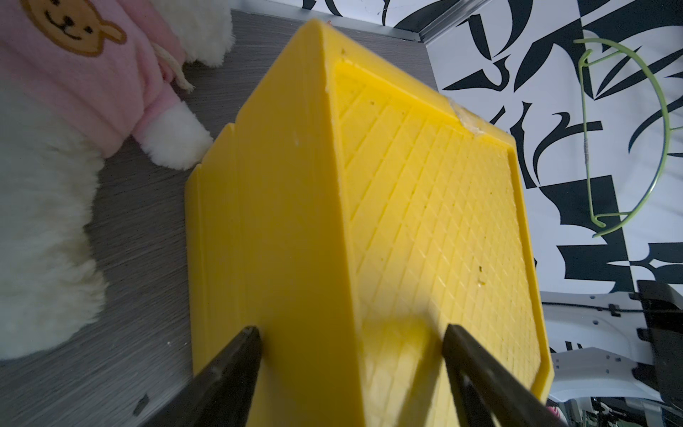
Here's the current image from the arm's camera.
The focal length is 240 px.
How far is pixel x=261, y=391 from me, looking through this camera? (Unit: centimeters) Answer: about 9.6 cm
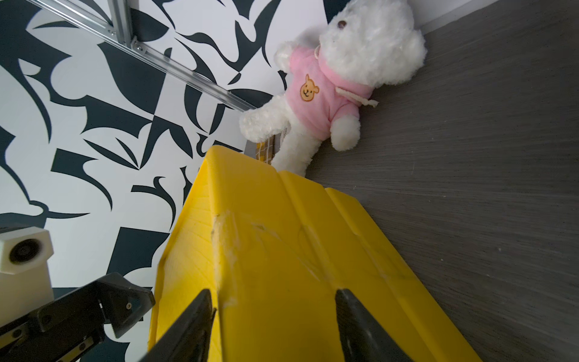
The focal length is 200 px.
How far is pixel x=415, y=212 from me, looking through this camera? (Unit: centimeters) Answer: about 23.9 cm
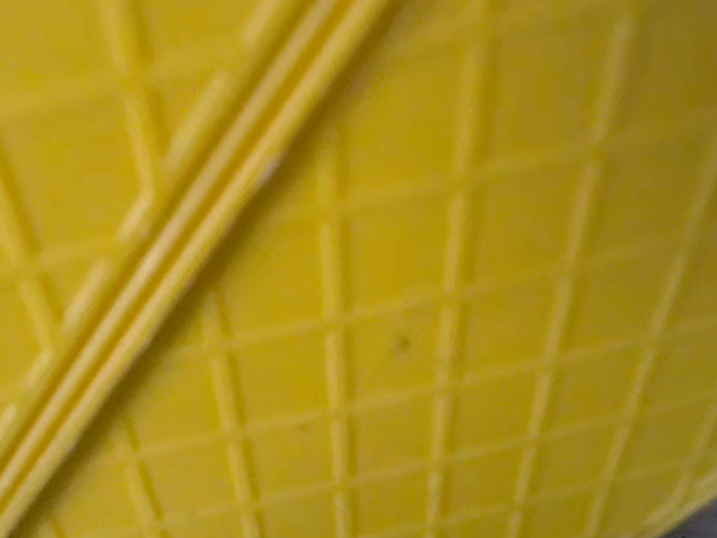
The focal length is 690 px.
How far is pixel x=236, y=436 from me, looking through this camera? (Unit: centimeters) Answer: about 6.2 cm
